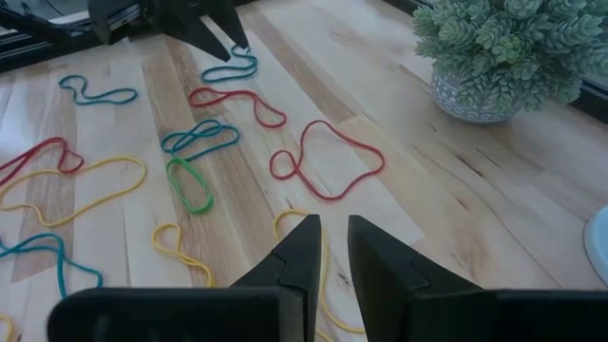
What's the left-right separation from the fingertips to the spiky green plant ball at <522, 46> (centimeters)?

14.4 centimeters to the right, roughly.

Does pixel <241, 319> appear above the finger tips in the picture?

No.

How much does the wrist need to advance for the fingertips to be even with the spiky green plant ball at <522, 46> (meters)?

Approx. 0.139 meters.

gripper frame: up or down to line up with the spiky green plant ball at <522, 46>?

It's up in the gripper's frame.

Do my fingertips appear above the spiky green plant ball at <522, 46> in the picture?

No.

